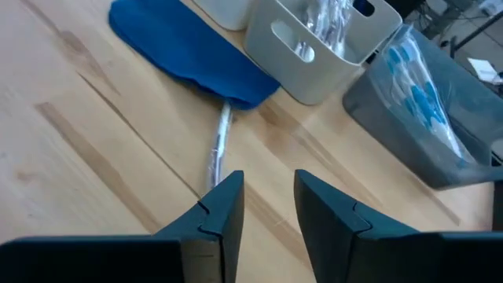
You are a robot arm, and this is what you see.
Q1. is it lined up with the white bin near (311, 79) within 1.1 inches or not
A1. no

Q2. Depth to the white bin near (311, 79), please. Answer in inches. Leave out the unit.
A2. 10.9

